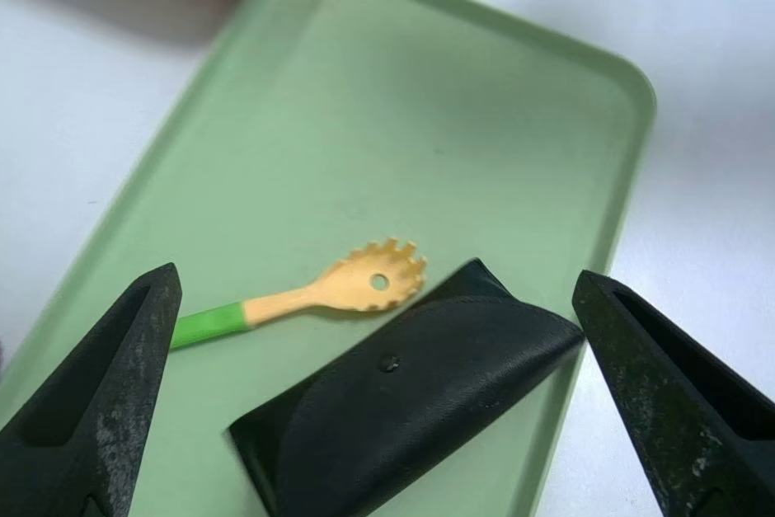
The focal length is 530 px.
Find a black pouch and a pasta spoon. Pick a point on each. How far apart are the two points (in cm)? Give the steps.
Black pouch: at (424, 404), depth: about 24.2 cm
Pasta spoon: at (357, 285), depth: about 28.5 cm
Gap in the image plane: about 6.2 cm
Depth gap = 28.5 - 24.2 = 4.3 cm
Total distance = sqrt(gap in the image plane^2 + depth gap^2) = sqrt(6.2^2 + 4.3^2) = 7.5 cm
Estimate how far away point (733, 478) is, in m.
0.073
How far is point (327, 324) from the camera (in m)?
0.291
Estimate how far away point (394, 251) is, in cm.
29.5
